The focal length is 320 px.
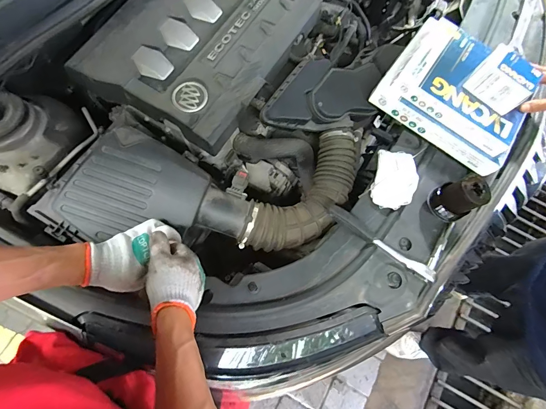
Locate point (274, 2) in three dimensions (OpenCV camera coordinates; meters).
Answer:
(0.004, -0.459, 0.727)

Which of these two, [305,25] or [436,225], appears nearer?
[436,225]

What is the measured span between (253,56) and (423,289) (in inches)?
23.63

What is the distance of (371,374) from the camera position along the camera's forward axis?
1.286 m

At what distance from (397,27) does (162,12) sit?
2.382 feet

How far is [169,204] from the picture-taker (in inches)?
23.80

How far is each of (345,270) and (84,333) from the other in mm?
460

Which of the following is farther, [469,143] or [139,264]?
[469,143]

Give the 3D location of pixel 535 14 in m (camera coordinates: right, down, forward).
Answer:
(0.647, -0.470, 0.789)

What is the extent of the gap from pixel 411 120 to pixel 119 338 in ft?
2.223

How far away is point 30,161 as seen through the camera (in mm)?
606

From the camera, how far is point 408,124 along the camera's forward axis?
26.36 inches

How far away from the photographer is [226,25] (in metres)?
0.713

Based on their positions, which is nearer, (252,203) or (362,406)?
(252,203)

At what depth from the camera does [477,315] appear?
4.526 feet

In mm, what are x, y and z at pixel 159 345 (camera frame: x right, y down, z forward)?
(-139, 173, 391)

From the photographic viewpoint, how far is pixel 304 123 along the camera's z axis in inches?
27.53

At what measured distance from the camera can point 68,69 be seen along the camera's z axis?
0.674 metres

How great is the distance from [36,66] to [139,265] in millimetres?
496

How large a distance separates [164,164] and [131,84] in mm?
203

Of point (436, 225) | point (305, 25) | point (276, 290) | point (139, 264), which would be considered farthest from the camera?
point (305, 25)

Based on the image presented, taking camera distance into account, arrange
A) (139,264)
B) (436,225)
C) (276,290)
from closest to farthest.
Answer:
(139,264), (276,290), (436,225)

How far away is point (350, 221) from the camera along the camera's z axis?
60.8 cm
